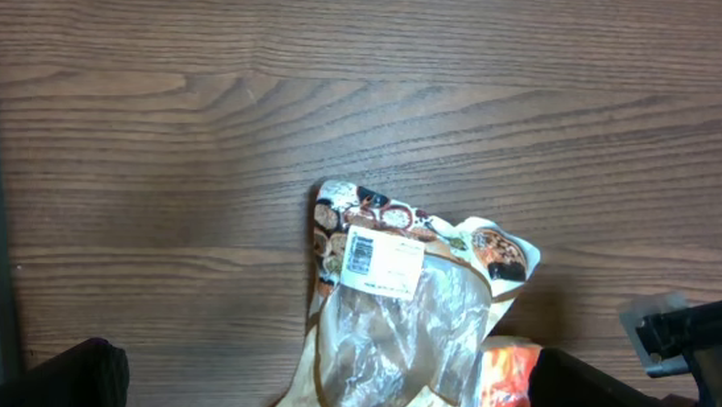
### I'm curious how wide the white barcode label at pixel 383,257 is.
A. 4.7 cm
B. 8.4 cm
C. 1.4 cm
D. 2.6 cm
A.

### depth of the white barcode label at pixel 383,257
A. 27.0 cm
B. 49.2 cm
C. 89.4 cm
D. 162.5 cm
A.

